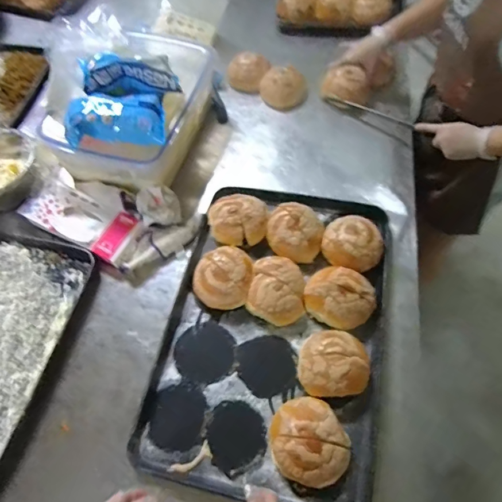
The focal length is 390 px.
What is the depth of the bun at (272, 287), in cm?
76.1
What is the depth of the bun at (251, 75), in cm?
108.9
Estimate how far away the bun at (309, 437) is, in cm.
63.1
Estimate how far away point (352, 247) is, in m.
0.765
